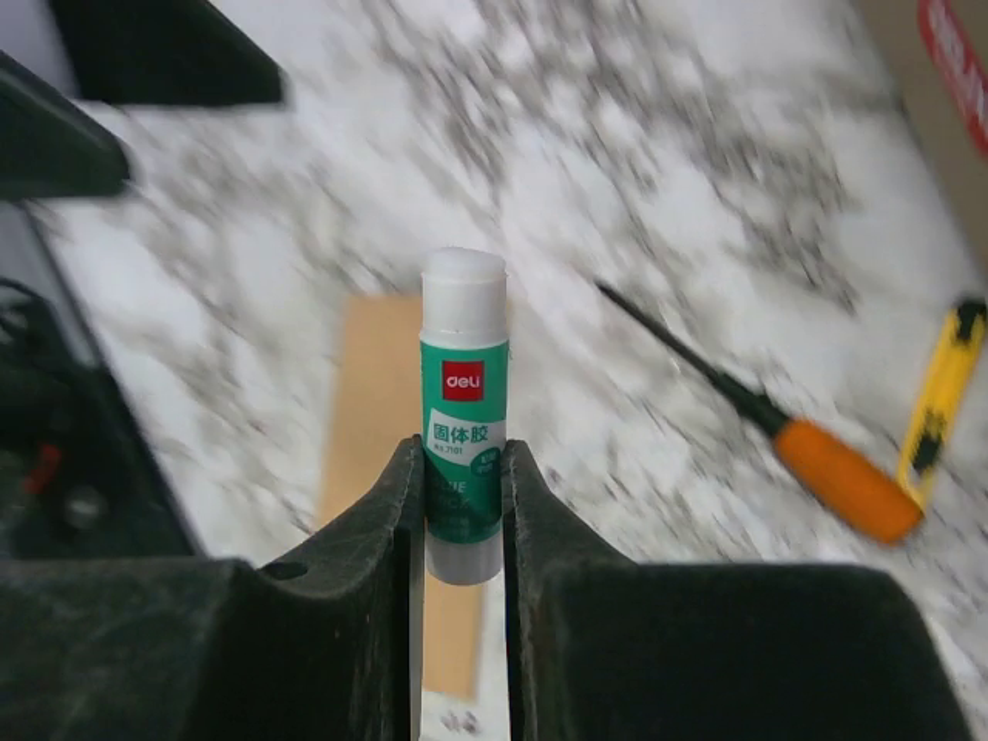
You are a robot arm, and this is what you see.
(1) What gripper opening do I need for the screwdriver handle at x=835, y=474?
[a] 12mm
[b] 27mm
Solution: [b] 27mm
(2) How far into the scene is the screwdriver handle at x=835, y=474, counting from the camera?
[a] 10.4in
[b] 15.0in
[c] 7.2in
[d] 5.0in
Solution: [a] 10.4in
